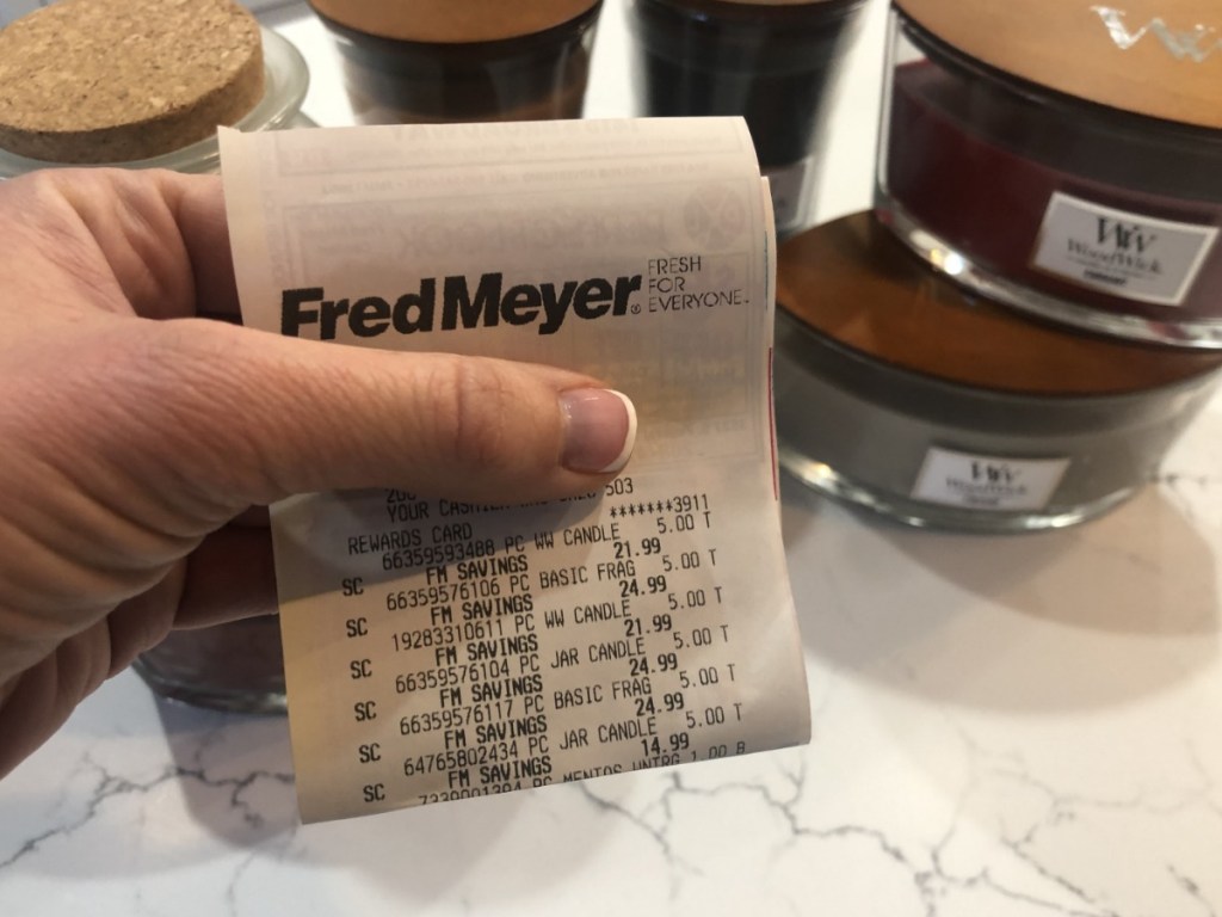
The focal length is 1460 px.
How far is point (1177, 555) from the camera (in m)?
0.37
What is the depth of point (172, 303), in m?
0.27
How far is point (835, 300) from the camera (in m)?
0.34
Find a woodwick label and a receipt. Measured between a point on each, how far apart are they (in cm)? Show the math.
Woodwick label: at (987, 480), depth ≈ 34.7 cm
Receipt: at (544, 578), depth ≈ 24.2 cm
Gap across the image ≈ 10.2 cm
Depth gap = 34.7 - 24.2 = 10.5 cm
Straight-line distance = sqrt(gap across the image^2 + depth gap^2) = sqrt(10.2^2 + 10.5^2) = 14.6 cm
